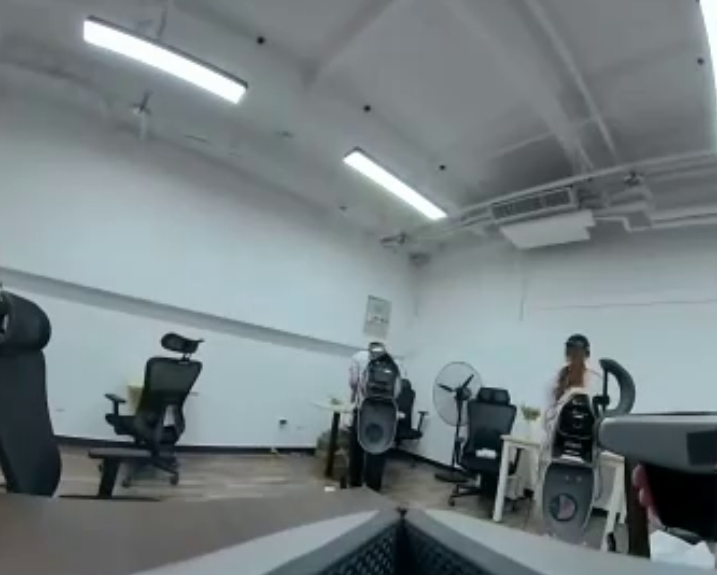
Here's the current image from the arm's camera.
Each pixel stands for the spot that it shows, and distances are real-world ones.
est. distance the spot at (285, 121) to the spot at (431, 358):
11 ft
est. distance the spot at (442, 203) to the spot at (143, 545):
14 ft
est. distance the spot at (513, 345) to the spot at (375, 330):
6 ft
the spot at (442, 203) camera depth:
13 ft
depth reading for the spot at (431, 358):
14 ft
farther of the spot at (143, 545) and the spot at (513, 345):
the spot at (513, 345)
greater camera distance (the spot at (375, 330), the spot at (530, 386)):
the spot at (375, 330)
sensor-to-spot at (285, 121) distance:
10 ft
